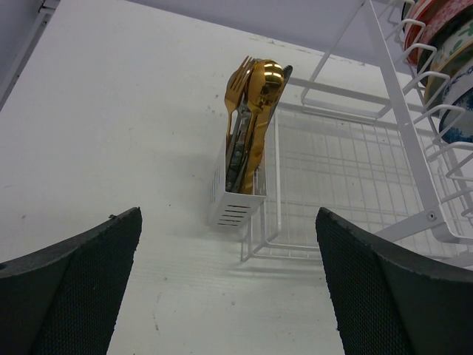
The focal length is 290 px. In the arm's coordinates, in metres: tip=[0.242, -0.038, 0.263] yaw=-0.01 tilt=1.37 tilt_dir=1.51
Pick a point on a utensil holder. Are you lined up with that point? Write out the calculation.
Utensil holder: pixel (230, 211)
Where the gripper would land if lowered vertically: (183, 298)
Gap right in the picture ≈ 0.045 m
Gap up in the picture ≈ 0.095 m
Picture right, in the arm's axes = (cos(yaw), sin(yaw)) = (cos(-0.01), sin(-0.01)) = (1.000, -0.010)
Picture up, in the arm's axes = (-sin(yaw), cos(yaw)) = (0.010, 1.000)
Move = gap right × picture right + gap up × picture up = 0.045 × (1.000, -0.010) + 0.095 × (0.010, 1.000) = (0.046, 0.095) m
New position = tip + move = (0.242, -0.038) + (0.046, 0.095) = (0.288, 0.057) m
Distance to move = √(0.046² + 0.095²) = 0.106 m
Lined up (within 0.02 m)? 0.106 ≥ 0.02, so no
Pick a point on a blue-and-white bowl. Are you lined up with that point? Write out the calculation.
Blue-and-white bowl: pixel (459, 90)
Where the gripper would land if lowered vertically: (183, 298)
Gap right in the picture ≈ 0.193 m
Gap up in the picture ≈ 0.131 m
Picture right, in the arm's axes = (cos(yaw), sin(yaw)) = (cos(-0.01), sin(-0.01)) = (1.000, -0.010)
Picture up, in the arm's axes = (-sin(yaw), cos(yaw)) = (0.010, 1.000)
Move = gap right × picture right + gap up × picture up = 0.193 × (1.000, -0.010) + 0.131 × (0.010, 1.000) = (0.194, 0.129) m
New position = tip + move = (0.242, -0.038) + (0.194, 0.129) = (0.436, 0.091) m
Distance to move = √(0.194² + 0.129²) = 0.233 m
Lined up (within 0.02 m)? 0.233 ≥ 0.02, so no
